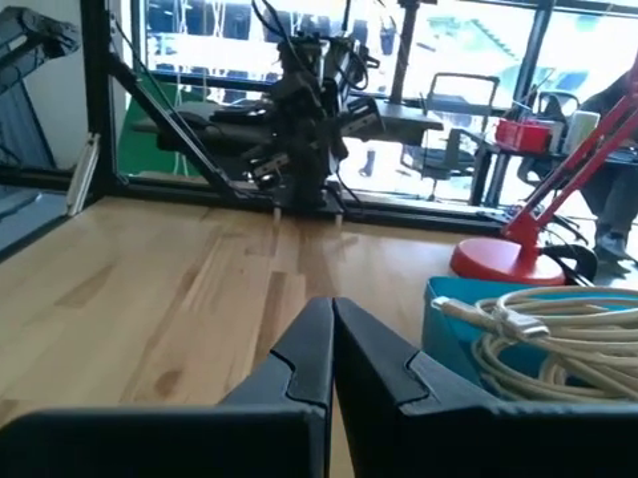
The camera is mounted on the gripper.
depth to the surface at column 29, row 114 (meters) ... 2.958
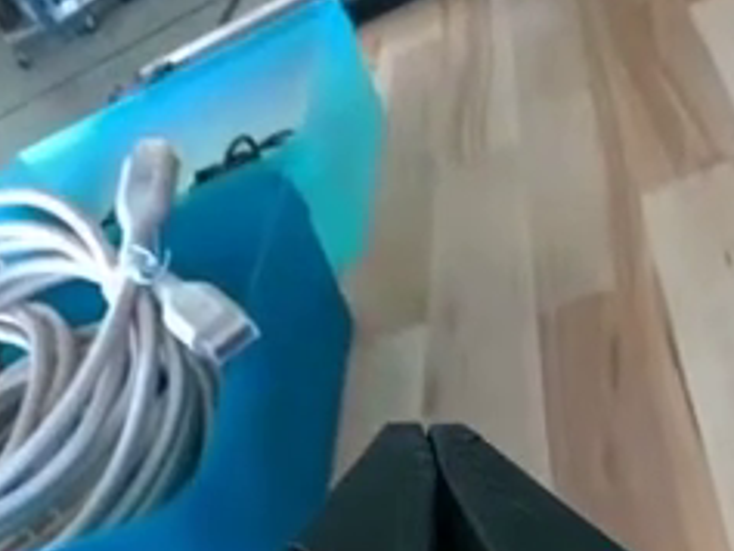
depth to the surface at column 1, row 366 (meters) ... 0.425
